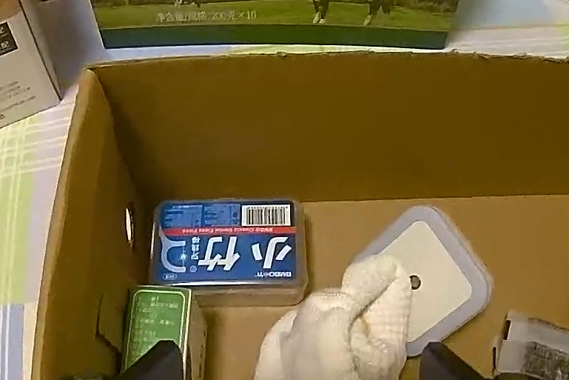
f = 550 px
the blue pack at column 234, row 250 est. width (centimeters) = 5.7
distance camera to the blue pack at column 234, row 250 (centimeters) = 28.9
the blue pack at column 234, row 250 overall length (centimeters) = 8.0
